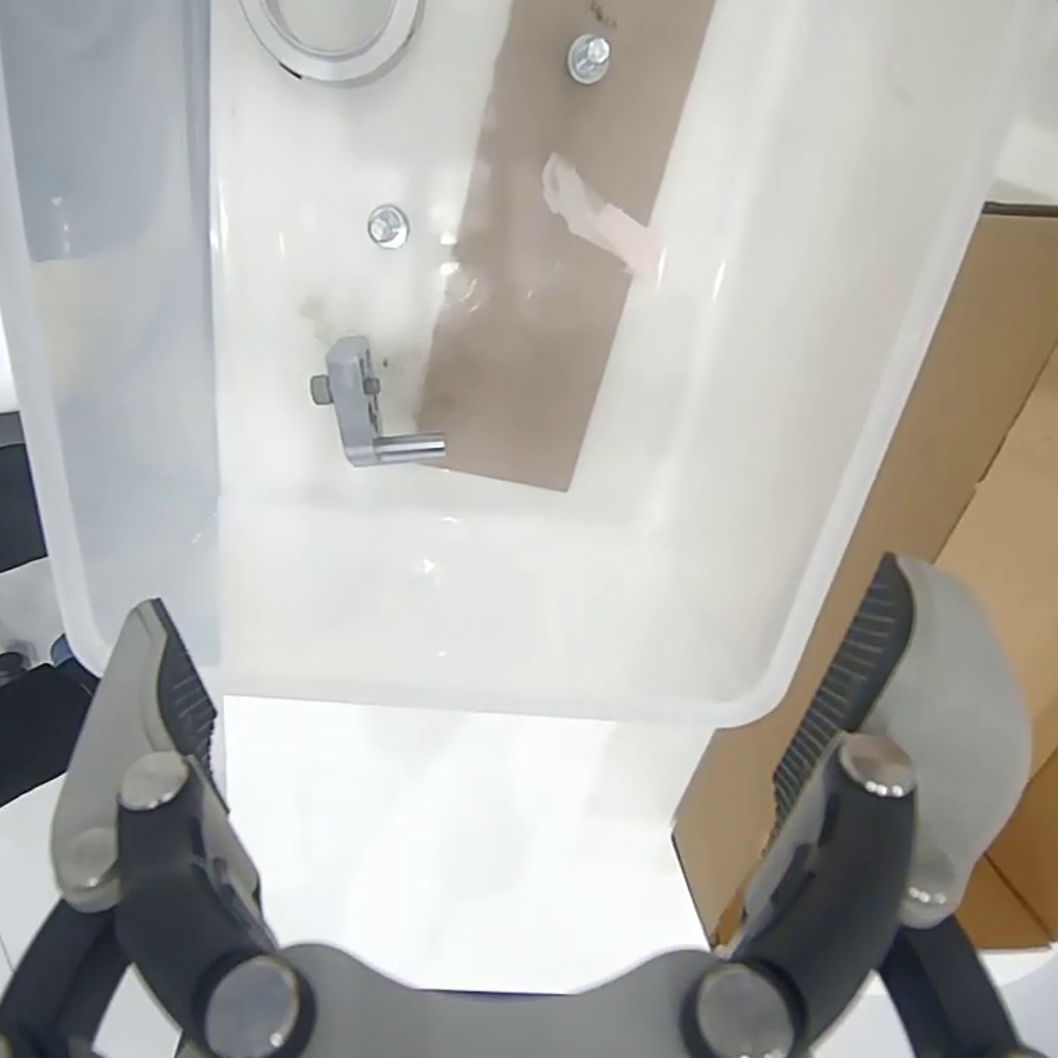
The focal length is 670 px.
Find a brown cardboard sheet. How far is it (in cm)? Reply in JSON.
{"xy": [554, 320], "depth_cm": 23.0}
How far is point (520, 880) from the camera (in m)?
0.385
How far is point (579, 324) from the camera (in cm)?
23.2
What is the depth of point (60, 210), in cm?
13.3
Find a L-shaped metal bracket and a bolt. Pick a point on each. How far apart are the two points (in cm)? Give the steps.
L-shaped metal bracket: at (364, 416), depth ≈ 21.9 cm
Bolt: at (590, 59), depth ≈ 18.4 cm
Offset in the image plane ≈ 11.7 cm
Depth offset = 21.9 - 18.4 = 3.5 cm
Total distance = sqrt(offset in the image plane^2 + depth offset^2) = sqrt(11.7^2 + 3.5^2) = 12.2 cm
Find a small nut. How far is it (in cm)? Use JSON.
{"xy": [388, 224], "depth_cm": 21.0}
